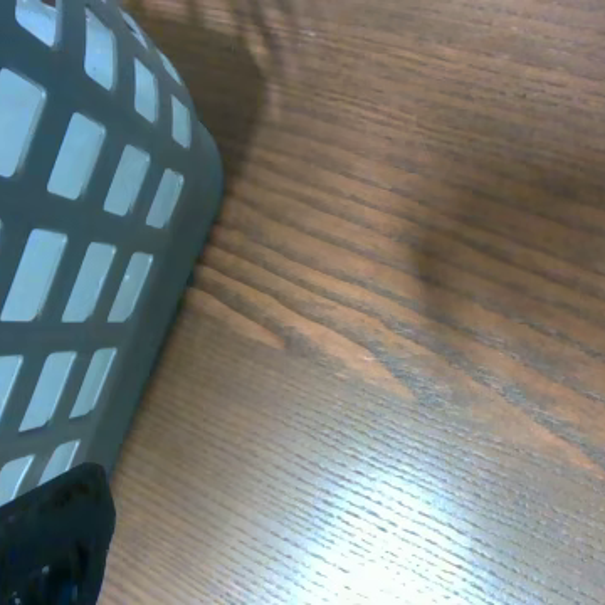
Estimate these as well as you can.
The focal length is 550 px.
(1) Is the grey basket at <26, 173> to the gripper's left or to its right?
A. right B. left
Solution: B
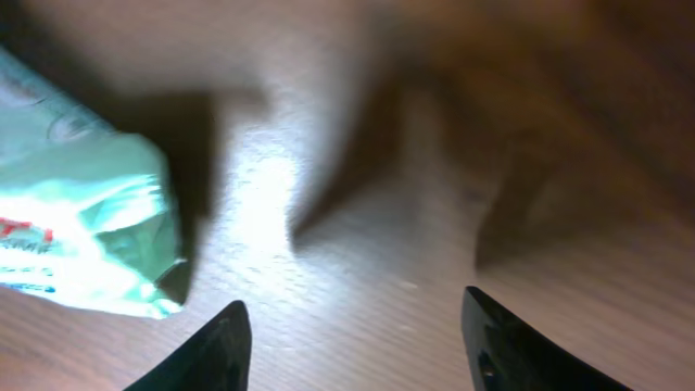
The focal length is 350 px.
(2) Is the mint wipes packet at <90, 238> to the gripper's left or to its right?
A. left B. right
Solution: A
